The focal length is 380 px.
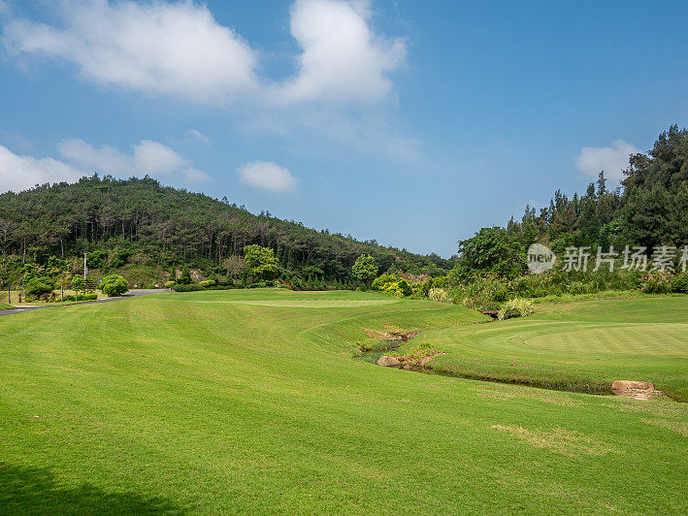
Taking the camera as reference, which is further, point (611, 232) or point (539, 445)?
point (611, 232)

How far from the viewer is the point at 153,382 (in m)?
8.51

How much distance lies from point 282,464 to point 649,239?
186 feet

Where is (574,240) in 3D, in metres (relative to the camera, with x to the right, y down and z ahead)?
(34.48, -2.64, 55.20)

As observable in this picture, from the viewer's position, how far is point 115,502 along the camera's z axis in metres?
3.81

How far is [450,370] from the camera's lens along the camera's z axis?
15505 mm

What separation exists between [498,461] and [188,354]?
1042 cm

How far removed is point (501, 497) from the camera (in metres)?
4.47

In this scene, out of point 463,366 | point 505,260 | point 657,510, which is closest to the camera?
point 657,510

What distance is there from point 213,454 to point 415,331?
23.8 metres

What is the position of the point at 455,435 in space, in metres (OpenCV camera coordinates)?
(1.94, 3.09, 6.46)

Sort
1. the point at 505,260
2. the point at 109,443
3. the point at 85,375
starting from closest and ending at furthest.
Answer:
the point at 109,443, the point at 85,375, the point at 505,260

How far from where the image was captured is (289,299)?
41.9 metres

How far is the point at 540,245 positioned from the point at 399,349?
4691 centimetres

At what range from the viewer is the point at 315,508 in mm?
4063

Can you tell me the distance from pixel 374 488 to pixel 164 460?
2659mm

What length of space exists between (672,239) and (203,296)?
55.8m

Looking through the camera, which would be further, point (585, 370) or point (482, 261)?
point (482, 261)

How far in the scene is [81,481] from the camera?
13.6ft

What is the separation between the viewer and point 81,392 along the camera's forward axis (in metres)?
7.09

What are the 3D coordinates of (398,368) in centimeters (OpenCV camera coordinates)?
(247, 500, 1697)

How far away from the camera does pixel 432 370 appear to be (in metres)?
16.3

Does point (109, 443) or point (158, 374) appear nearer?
point (109, 443)
